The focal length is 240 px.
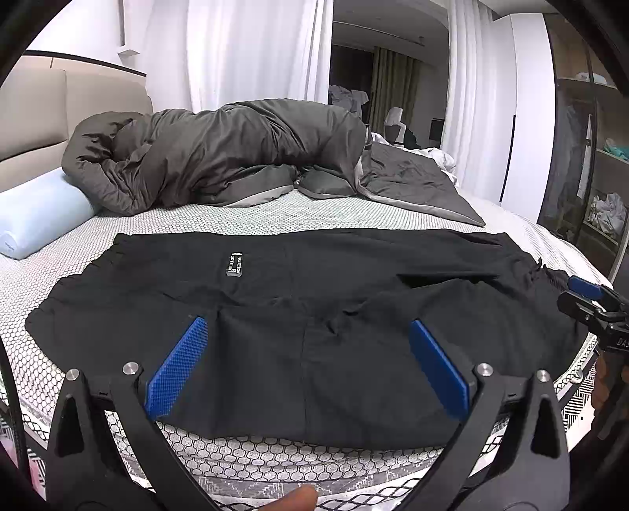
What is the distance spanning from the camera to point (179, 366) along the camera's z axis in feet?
0.244

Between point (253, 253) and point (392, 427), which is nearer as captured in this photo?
point (392, 427)

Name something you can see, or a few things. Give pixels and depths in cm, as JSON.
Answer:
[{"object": "bed", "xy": [244, 212], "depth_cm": 61.7}, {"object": "black pants", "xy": [298, 314], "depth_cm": 26.0}, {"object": "small label", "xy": [234, 264], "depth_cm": 35.8}]

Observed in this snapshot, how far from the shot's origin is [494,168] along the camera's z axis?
6.801ft

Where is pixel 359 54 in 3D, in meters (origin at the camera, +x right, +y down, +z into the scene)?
(0.931, -3.475, 3.266)

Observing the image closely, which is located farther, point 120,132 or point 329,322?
point 120,132

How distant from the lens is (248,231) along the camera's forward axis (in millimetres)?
512

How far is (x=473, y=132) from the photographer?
6.532ft

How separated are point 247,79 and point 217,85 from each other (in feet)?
0.808

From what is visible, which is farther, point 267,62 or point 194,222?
point 267,62

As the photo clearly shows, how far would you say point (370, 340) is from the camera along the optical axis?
226 millimetres

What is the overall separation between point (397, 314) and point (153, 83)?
8.207 feet

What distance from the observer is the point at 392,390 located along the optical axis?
0.562 feet

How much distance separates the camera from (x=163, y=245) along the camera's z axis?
1.274 ft

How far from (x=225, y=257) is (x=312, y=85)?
1.806 meters

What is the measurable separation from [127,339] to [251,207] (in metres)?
0.503

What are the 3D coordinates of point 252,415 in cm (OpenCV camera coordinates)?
(-4.0, 12.1, 14.3)

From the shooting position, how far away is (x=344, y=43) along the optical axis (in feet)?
10.268
